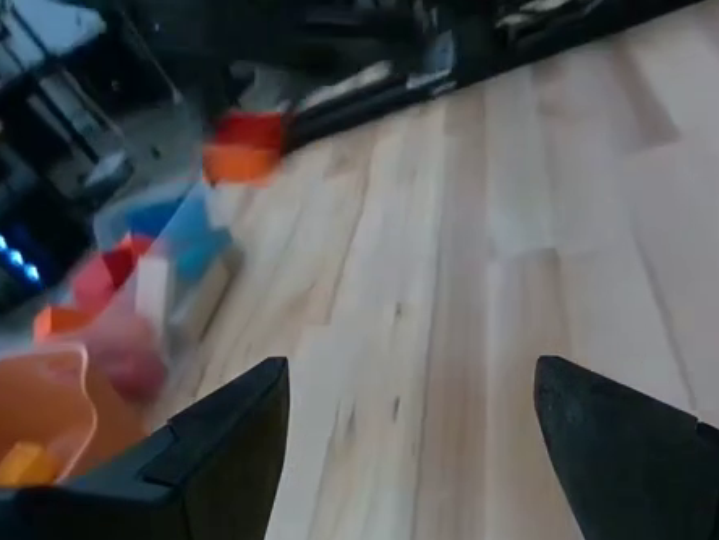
1. Relative to the hand, does the orange block at 60,320 fall on the left or right?
left
2. how much further forward from fingertips to the orange block at 60,320
Measure in centimeters.
24.1
